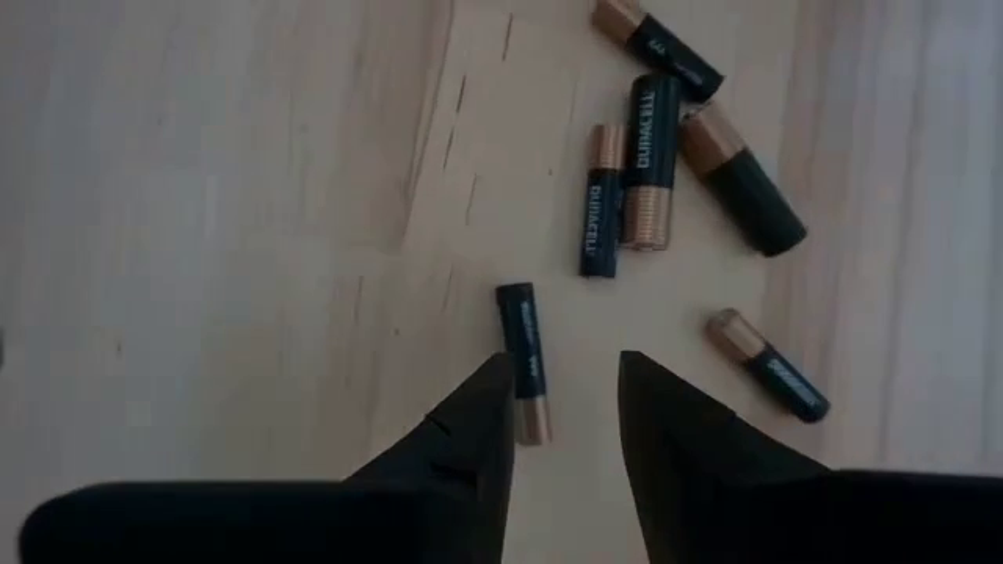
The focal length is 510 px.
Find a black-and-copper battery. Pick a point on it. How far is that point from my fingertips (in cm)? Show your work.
Where the fingertips would meet: pixel (553, 370), depth ≈ 10.9 cm
Black-and-copper battery: pixel (732, 334), depth ≈ 14.5 cm
Ahead = object depth - fingertip depth = 14.5 - 10.9 = 3.6 cm
Right of the fingertips ≈ 5.5 cm
Down from the fingertips ≈ -0.4 cm
Straight-line distance = √(ahead² + right² + down²) = √(3.6² + 5.5² + (-0.4)²) = 6.6 cm
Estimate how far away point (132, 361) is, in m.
0.121
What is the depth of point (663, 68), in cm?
14.7
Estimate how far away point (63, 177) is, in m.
0.120
